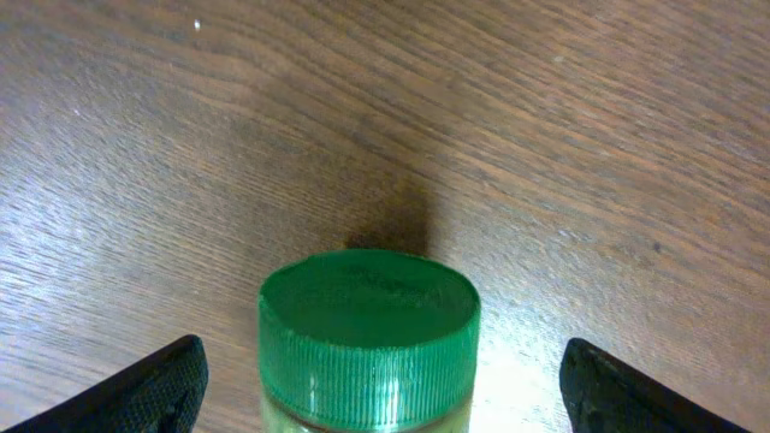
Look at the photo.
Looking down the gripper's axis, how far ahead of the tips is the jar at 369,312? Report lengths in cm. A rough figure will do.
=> 1
